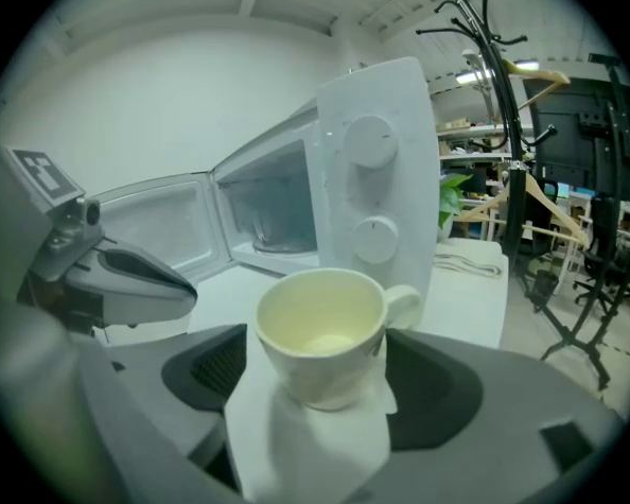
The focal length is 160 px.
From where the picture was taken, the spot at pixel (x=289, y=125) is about 17.5 centimeters away.
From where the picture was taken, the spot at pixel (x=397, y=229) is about 11.7 centimeters away.
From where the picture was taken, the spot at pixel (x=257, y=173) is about 35.8 centimeters away.
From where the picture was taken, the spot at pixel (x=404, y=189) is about 10.6 centimeters away.
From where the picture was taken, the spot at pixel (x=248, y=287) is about 29.7 centimeters away.
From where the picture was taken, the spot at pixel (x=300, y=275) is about 13.4 centimeters away.
